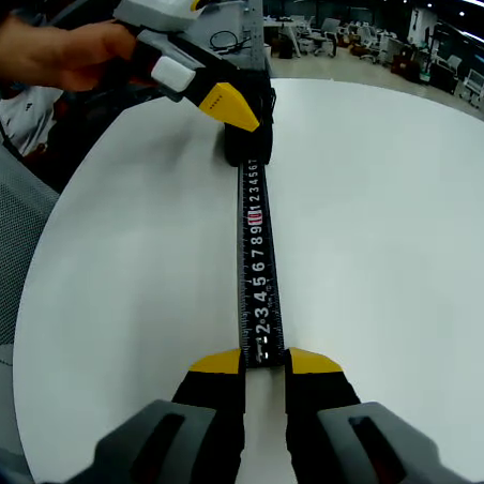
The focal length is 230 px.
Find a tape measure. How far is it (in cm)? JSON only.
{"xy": [261, 342], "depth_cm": 11.2}
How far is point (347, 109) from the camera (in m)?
0.29
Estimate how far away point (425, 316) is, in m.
0.13
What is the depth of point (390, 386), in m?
0.11
